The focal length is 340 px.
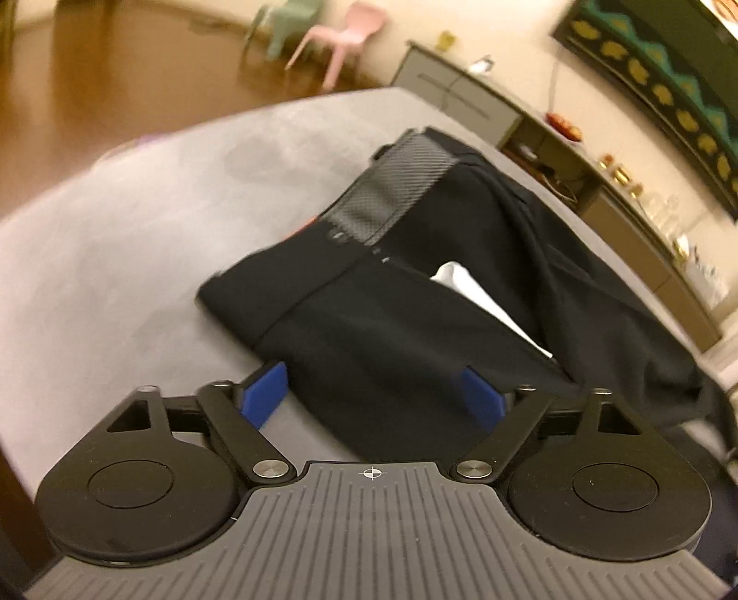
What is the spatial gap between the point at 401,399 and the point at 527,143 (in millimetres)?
1794

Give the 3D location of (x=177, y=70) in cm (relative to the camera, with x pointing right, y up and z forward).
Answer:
(-105.2, 114.4, 130.7)

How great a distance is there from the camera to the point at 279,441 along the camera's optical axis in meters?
0.141

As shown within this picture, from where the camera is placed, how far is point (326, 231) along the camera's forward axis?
225 mm

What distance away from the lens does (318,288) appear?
19.2 centimetres

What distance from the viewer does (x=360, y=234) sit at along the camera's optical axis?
0.238 metres

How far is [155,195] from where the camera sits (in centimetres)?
19.2

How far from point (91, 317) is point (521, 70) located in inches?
78.69

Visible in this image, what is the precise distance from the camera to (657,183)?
4.499 feet

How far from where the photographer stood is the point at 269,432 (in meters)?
0.142

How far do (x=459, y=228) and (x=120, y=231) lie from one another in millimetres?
236

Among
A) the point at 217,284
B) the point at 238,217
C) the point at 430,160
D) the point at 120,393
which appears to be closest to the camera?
the point at 120,393

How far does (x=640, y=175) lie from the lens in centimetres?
140.7

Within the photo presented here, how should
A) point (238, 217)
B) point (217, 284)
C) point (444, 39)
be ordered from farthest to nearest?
point (444, 39) → point (238, 217) → point (217, 284)

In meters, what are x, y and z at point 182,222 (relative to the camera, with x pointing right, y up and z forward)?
(-0.123, 0.042, 0.190)

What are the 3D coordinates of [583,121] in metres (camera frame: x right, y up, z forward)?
(1.092, 0.891, 1.443)

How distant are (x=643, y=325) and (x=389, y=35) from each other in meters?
2.114

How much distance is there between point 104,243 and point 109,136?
3.957ft

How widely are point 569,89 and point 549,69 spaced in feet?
0.485

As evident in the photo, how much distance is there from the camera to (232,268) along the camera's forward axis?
17.6 cm

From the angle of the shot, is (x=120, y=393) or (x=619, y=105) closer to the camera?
(x=120, y=393)

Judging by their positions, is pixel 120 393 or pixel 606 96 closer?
pixel 120 393
